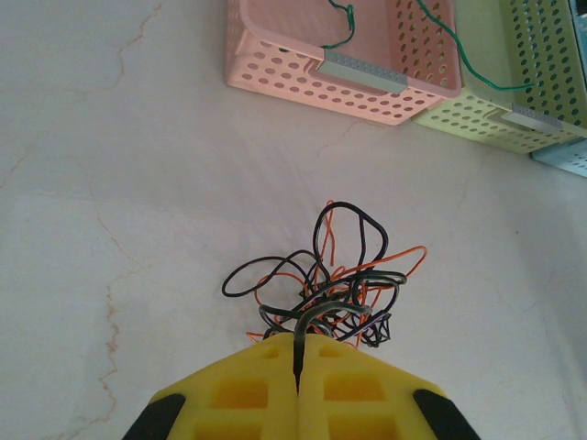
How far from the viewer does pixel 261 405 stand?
0.239ft

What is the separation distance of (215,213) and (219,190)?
0.065 ft

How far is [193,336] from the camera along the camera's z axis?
261 millimetres

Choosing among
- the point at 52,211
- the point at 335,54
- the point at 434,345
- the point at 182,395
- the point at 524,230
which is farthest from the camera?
the point at 524,230

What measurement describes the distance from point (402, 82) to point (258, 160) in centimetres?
13.6

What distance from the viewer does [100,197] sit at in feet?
0.846

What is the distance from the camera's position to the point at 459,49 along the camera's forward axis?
0.342 m

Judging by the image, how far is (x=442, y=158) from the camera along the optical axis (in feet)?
1.362

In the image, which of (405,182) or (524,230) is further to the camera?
(524,230)

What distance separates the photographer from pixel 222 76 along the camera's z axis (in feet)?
1.058

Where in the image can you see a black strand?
(310, 319)

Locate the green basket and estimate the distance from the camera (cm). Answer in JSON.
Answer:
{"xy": [476, 119], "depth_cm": 38.5}

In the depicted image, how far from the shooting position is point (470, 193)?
16.56 inches

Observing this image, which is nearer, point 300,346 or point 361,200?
point 300,346

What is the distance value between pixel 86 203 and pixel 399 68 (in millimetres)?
342

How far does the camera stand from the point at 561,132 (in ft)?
1.287

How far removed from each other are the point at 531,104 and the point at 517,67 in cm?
6.5

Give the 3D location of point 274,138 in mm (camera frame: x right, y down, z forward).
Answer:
(-18, -74, 329)

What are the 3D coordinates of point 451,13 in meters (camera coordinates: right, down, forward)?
(0.154, -0.201, 0.348)
